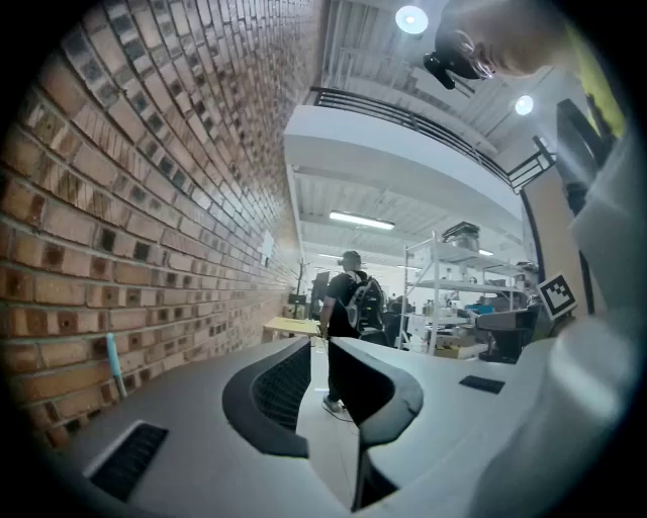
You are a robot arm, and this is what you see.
Measured from the camera, the point at 296,208 is 2574 mm away.
The point at 402,360 lies at roughly 66 mm from the camera.
Seen from the camera, the point at 254,150 lies at a depth of 752 mm.
